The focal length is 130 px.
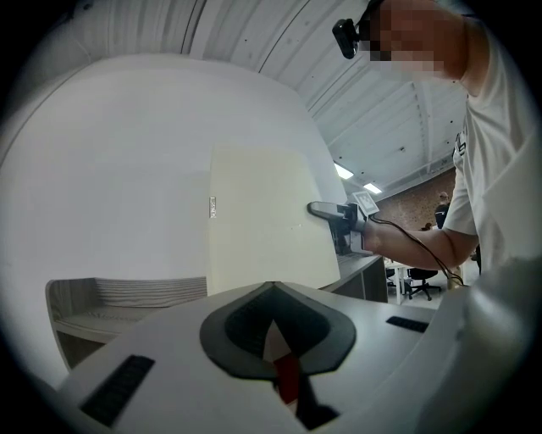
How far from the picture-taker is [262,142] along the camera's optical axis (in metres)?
0.46

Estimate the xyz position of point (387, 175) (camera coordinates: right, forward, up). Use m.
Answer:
(3.557, 3.018, 1.261)

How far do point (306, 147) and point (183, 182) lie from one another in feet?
1.98

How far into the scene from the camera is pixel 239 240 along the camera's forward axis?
6.89 inches

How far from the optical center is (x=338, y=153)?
7.015 feet

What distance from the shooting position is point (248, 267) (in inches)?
6.56

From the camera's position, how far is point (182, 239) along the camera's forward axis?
0.781 feet

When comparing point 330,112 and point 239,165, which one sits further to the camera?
point 330,112

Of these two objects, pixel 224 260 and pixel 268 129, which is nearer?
pixel 224 260

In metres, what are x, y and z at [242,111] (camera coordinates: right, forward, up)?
(-0.130, 0.478, 0.476)

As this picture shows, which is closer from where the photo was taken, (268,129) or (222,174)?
(222,174)

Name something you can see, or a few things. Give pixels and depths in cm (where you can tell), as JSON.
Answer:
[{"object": "shelf", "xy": [128, 297]}, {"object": "box", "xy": [258, 220], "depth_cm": 19.4}]

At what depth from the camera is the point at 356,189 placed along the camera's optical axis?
3765 mm

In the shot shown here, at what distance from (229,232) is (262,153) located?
18.7cm

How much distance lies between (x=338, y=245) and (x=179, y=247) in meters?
0.36

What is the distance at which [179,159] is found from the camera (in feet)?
0.93

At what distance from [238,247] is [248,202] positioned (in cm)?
7.1

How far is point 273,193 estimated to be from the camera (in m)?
0.22
